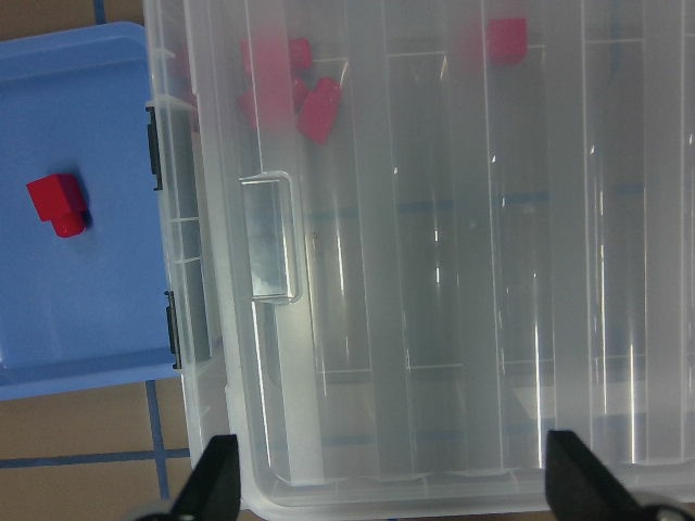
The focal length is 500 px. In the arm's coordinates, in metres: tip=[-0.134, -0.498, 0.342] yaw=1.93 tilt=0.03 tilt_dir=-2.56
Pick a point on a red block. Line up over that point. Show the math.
Red block: pixel (55, 202)
Where the gripper would land: (368, 291)
Error right in the picture: about -0.288 m
Error up in the picture: about 0.095 m
Picture right, in the arm's axes = (cos(yaw), sin(yaw)) = (cos(1.93), sin(1.93)) = (-0.352, 0.936)
Picture up, in the arm's axes = (-sin(yaw), cos(yaw)) = (-0.936, -0.352)
Move = error right * picture right + error up * picture up = -0.288 * (-0.352, 0.936) + 0.095 * (-0.936, -0.352) = (0.012, -0.303) m
Target = tip + move = (-0.134, -0.498) + (0.012, -0.303) = (-0.122, -0.801) m
Length of the move = sqrt(0.012^2 + (-0.303)^2) = 0.303 m
Lined up already (within 0.02 m)? 0.303 >= 0.02, so no
